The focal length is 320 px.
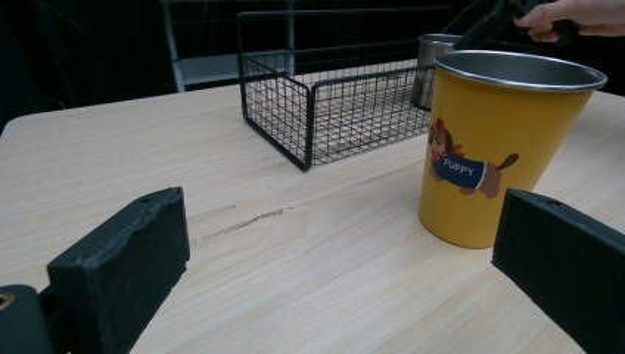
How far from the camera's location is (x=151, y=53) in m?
1.782

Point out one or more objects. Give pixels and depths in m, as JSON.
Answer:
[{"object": "yellow puppy cup", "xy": [500, 145], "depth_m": 0.166}]

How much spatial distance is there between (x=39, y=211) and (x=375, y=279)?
0.254 meters

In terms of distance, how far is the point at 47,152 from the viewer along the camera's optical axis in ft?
1.049

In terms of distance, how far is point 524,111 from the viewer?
15.3 centimetres

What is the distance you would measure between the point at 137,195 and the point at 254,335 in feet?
0.539

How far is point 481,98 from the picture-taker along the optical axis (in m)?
0.159

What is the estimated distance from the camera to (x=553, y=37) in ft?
1.247

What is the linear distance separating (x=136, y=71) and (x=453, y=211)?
2.006 m

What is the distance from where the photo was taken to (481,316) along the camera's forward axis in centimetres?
17.2

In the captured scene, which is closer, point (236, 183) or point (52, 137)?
point (236, 183)

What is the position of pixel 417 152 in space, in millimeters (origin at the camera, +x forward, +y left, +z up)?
(334, -110, 26)

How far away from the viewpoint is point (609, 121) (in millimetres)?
413

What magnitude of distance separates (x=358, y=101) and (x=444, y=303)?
0.345 m

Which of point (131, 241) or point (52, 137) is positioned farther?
point (52, 137)

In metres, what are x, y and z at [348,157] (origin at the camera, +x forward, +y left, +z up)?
(0.324, -0.036, 0.020)

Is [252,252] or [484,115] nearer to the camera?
[484,115]

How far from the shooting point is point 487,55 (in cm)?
21.4
